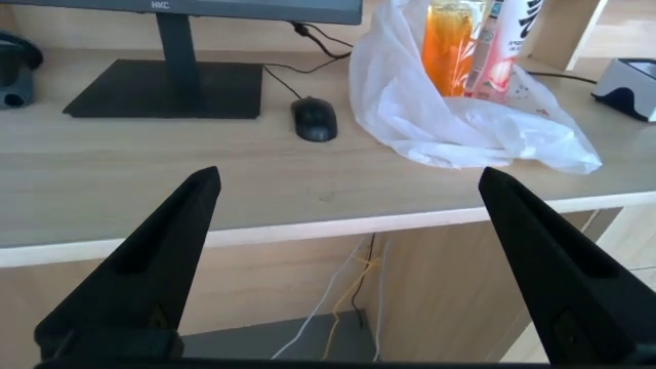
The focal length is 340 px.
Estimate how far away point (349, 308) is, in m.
1.193
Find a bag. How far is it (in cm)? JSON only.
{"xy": [452, 132], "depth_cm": 35.8}
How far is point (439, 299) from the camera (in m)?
0.751
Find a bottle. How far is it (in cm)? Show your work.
Location: (456, 15)
Edge pixels: (424, 40), (474, 49)
Size in the image = sqrt((474 - 424)^2 + (49 - 40)^2) = 51 px
Real size ≈ 5.7 cm
Depth = focal length * real size / size in the image = 340 * 5.7 / 51 = 38.0 cm
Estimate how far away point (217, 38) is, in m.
0.610
